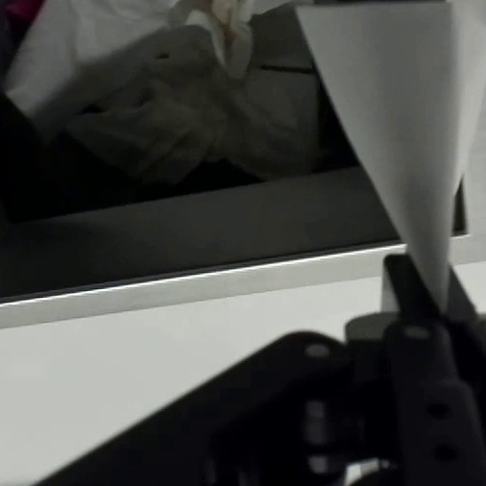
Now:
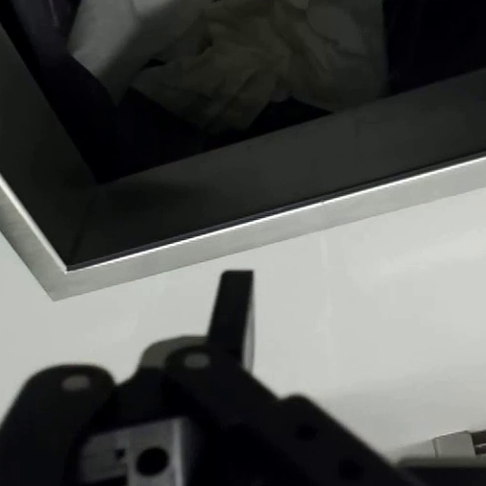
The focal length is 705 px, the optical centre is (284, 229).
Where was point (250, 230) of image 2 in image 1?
[145, 291]
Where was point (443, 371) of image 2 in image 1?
hidden
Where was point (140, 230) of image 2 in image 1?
[39, 276]
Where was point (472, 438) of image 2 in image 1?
out of view
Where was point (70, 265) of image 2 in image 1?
out of view
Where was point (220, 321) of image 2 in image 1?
on the gripper
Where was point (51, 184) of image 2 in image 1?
out of view
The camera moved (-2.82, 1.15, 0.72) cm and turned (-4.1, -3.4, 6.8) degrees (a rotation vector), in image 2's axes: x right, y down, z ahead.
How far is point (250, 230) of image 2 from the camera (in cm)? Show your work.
In image 1: (145, 291)
Lens distortion: small
Without the rotation = (145, 291) rotated by (4.1, 3.4, -6.8) degrees = (194, 253)
Disparity in x = 194 - 250 = -56 px
Pixels from centre = 194 - 284 = -90 px
Depth = (focal length · move right - pixels from centre · move ahead) / disparity = (705 · (-2.82) - (-90) · 0.72) / (-56) = (-1988.1 - (-64.8)) / (-56) = -1923.3 / (-56) = 34.3 cm
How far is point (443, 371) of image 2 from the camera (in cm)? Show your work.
In image 1: hidden, so can't triangulate
Estimated depth ≈ 41.9 cm
